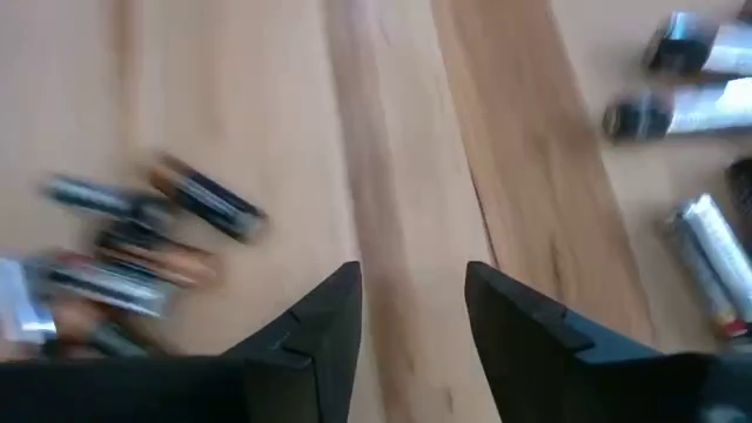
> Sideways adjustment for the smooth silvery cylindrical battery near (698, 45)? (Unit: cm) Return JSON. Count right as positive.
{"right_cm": 8.9}
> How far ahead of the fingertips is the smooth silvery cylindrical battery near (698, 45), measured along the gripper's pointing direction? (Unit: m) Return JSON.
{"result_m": 0.035}
